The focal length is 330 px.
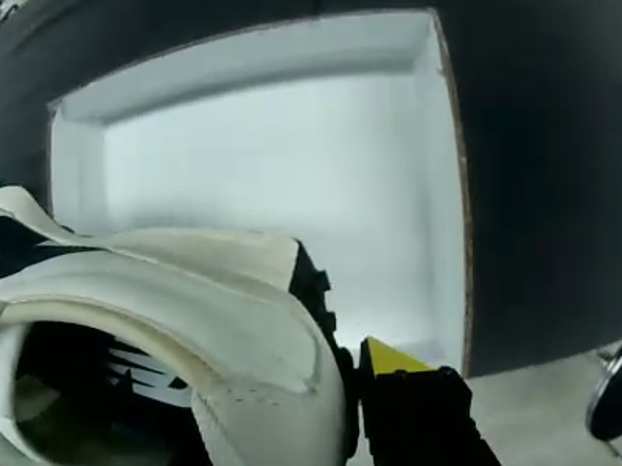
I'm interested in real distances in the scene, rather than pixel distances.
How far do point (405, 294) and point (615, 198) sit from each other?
29.1 centimetres

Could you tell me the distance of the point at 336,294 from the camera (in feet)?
1.06

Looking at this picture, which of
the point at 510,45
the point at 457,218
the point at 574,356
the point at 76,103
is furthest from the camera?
the point at 574,356

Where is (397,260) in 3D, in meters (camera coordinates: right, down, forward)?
(0.083, 0.027, 0.310)

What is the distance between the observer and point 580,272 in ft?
0.93

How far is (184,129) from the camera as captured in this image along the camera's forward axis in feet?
1.07

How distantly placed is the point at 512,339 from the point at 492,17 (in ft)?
1.20

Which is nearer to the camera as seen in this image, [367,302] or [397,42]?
[397,42]

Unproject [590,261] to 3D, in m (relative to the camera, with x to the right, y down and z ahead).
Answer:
(0.323, 0.039, 0.280)

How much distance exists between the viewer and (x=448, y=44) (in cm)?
27.8

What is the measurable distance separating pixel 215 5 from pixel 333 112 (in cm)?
20.4

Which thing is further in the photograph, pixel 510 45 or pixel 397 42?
pixel 510 45

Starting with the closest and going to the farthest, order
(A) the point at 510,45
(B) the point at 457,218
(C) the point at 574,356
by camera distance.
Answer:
(B) the point at 457,218 < (A) the point at 510,45 < (C) the point at 574,356

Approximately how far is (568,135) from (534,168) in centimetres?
6.6

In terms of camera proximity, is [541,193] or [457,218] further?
[541,193]

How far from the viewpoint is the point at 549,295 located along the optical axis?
0.29 m

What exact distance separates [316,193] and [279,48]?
0.14 meters

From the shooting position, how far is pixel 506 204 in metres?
0.29

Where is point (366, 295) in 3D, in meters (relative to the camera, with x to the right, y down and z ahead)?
(0.054, 0.063, 0.318)

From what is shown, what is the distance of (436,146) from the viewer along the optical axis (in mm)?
266

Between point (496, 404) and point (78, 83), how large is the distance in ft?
4.21

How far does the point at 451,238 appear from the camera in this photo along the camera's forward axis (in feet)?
0.79

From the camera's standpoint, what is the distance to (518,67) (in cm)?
26.9
